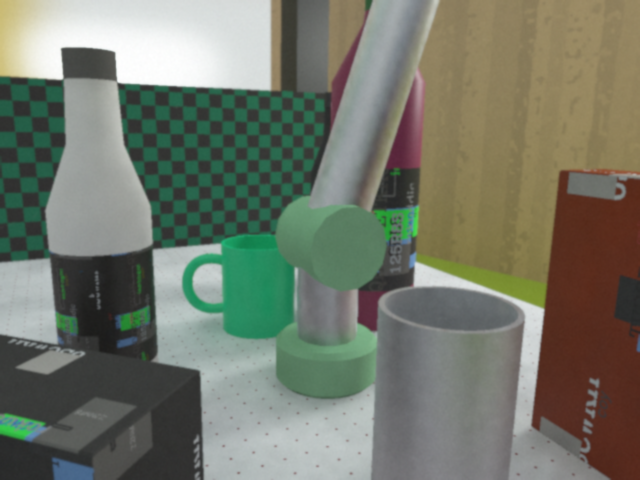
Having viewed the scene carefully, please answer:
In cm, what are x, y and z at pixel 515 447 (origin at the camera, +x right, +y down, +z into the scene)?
(12.0, 12.7, 31.8)

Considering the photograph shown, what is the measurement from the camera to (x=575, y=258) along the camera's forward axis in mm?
300

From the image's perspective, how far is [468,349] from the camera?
21.5 cm

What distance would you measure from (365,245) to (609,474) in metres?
0.194

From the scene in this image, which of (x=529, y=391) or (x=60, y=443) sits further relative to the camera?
(x=529, y=391)

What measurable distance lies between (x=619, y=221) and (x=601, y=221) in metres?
0.011

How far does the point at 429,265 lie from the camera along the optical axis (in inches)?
153.46

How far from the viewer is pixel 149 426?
8.10 inches

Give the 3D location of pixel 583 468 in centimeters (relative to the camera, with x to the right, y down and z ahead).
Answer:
(15.2, 13.2, 29.9)

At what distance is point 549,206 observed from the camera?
133.73 inches

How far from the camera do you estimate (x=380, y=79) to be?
35.3cm

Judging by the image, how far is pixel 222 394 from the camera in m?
0.375

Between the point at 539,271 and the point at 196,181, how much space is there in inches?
124.92

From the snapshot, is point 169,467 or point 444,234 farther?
point 444,234

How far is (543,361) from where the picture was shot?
327 mm

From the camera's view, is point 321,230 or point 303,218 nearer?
point 321,230

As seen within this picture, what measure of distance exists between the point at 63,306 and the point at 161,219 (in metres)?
0.518
